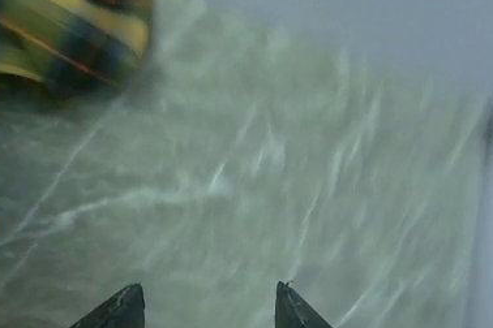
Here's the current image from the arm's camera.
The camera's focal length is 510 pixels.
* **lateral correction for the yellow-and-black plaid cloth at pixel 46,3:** left
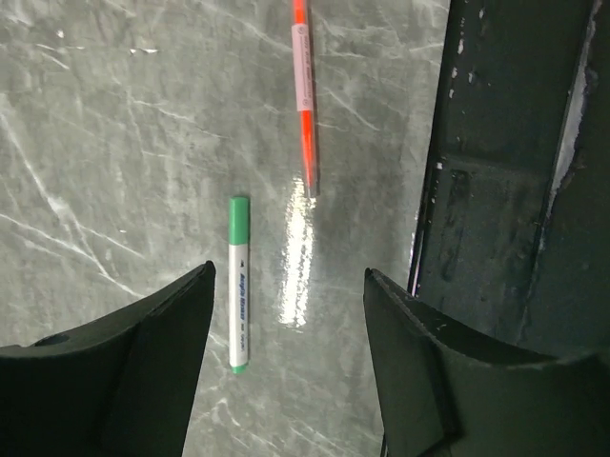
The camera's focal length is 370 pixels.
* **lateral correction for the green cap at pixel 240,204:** left
